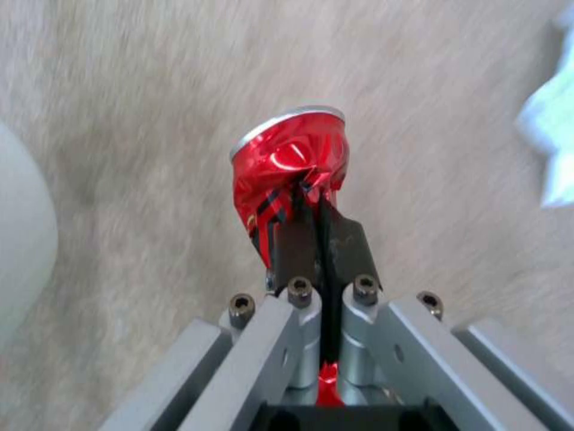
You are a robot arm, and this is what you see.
Operator: Now determine: pixel column 441, row 148 or pixel column 38, row 25, which is farther from the camera?
Robot: Probably pixel column 38, row 25.
Operator: Let me know the depth of pixel column 106, row 324. [centimeters] Roughly is fine.
Robot: It's 40 centimeters away.
Operator: is the camera less than 60 centimeters away from pixel column 173, row 203
(yes/no)
Robot: yes
